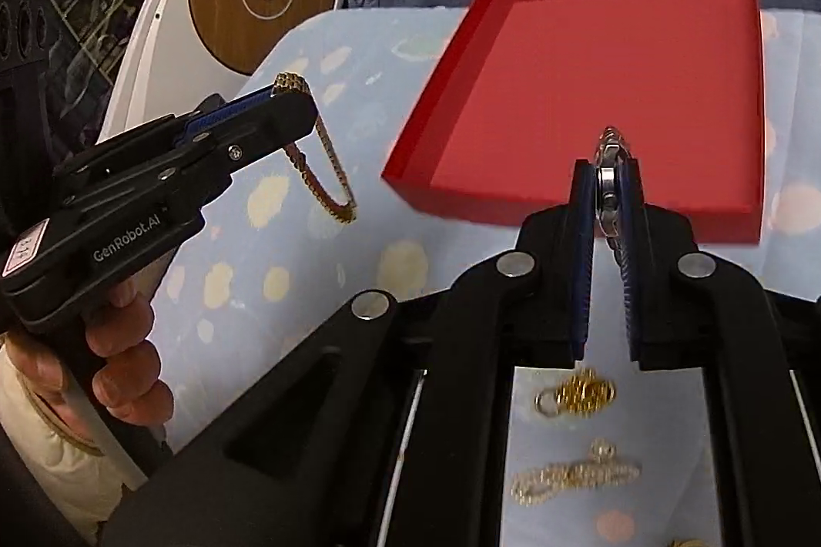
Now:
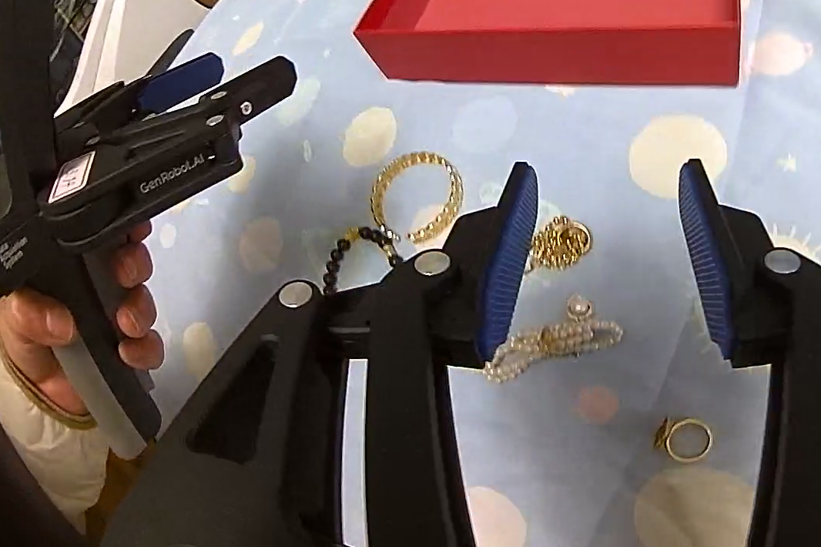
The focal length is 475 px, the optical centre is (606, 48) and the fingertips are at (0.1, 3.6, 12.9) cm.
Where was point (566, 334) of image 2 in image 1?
[589, 474]
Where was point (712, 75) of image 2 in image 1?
[733, 233]
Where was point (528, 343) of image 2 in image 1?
[556, 479]
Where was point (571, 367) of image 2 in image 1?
[594, 498]
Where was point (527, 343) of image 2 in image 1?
[555, 479]
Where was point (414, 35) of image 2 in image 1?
[442, 187]
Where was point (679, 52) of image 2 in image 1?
[702, 211]
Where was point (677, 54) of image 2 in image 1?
[699, 212]
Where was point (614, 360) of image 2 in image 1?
[631, 494]
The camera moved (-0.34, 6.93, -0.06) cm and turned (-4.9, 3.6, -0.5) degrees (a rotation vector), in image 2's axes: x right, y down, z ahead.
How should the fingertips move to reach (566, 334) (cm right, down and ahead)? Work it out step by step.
Match in image 1: (589, 474)
Lens distortion: too large to triangulate
Depth: about 18.0 cm
Right of the camera: about -1.7 cm
Down from the camera: about 12.5 cm
From the fingertips = (right, down, depth) - fingertips = (-1.7, 12.5, 18.0) - (0.1, 3.6, 12.9) = (-1.8, 8.9, 5.1) cm
Would the fingertips close on that exact spot? no
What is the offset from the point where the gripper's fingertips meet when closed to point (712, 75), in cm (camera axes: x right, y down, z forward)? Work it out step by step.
Match in image 1: (733, 233)
Lens distortion: too large to triangulate
Depth: about 25.3 cm
Right of the camera = (x - centre x) * depth / focal length = (712 - 606) * 25.3 / 475 = 5.6 cm
Down from the camera = (y - centre y) * depth / focal length = (75 - 48) * 25.3 / 475 = 1.4 cm
From the fingertips = (right, down, depth) - fingertips = (5.6, 1.4, 25.3) - (0.1, 3.6, 12.9) = (5.5, -2.2, 12.4) cm
Would the fingertips close on that exact spot? no
